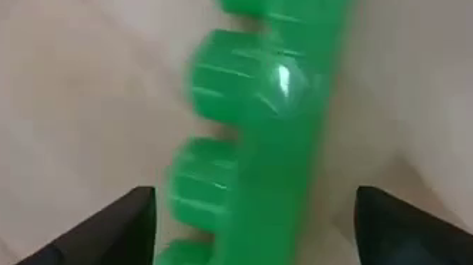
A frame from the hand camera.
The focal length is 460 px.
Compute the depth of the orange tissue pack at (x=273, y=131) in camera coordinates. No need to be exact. I can't tell, because I don't see any orange tissue pack.
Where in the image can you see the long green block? (x=274, y=126)
